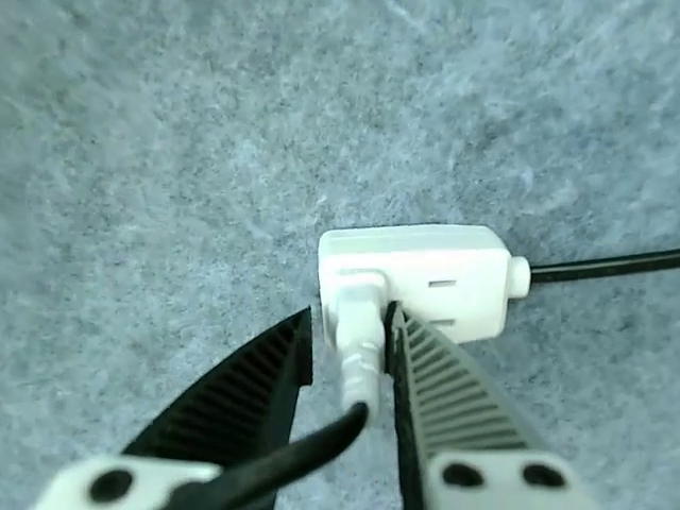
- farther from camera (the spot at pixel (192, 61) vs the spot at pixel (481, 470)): the spot at pixel (192, 61)
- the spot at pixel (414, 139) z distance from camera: 14 centimetres
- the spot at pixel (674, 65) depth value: 13 centimetres
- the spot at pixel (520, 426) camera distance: 9 centimetres
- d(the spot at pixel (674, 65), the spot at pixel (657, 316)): 8 centimetres
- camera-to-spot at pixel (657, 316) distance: 16 centimetres
